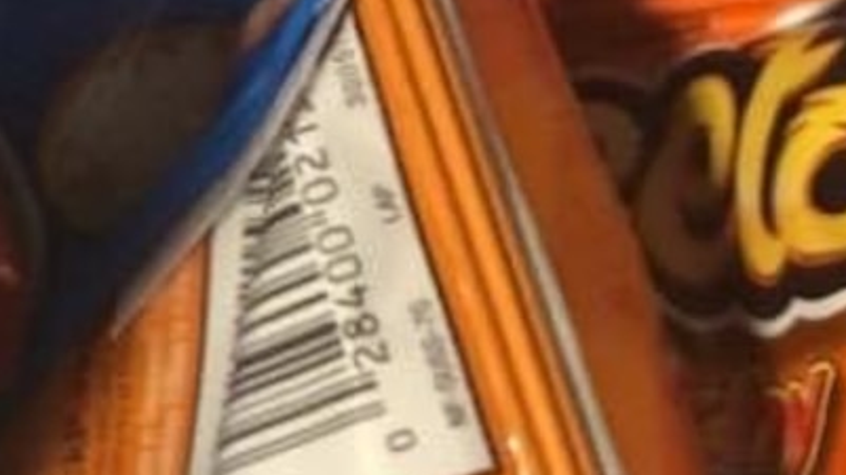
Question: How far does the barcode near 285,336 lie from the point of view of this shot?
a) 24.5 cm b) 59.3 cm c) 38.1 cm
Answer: c

